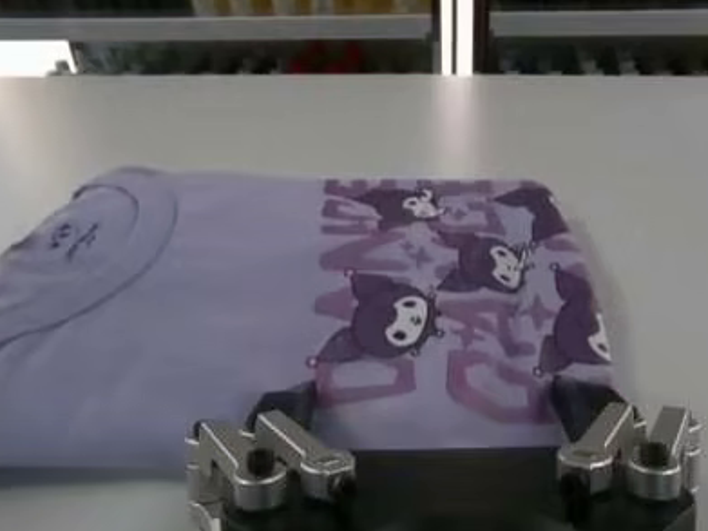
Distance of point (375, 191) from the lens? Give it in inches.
13.2

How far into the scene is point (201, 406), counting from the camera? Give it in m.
0.228

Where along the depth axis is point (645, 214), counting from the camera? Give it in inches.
13.2

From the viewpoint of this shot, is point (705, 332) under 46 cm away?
yes

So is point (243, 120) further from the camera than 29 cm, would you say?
yes

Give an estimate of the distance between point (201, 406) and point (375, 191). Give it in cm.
15.7

